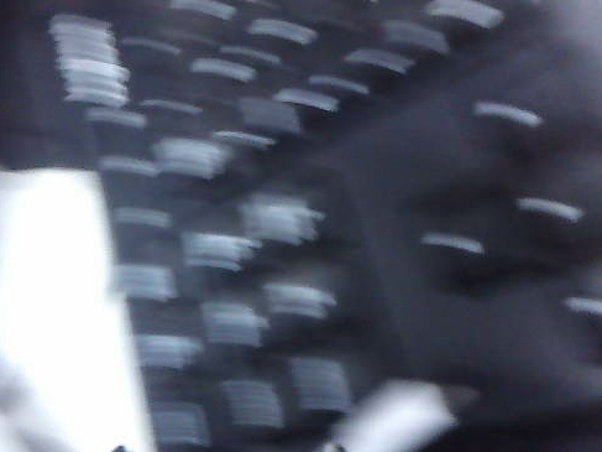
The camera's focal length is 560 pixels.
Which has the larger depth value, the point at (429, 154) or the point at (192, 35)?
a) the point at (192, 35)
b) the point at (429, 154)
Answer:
a
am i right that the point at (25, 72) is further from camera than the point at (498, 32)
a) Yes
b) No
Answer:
a
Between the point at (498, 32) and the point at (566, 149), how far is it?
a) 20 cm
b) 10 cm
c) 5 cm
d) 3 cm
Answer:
d
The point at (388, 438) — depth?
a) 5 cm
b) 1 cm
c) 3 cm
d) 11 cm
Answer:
d
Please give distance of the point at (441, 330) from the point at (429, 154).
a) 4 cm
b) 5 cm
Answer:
a
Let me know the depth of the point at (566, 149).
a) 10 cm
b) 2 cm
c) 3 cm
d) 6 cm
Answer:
a
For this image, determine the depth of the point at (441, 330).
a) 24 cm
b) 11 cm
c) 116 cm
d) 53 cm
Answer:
b
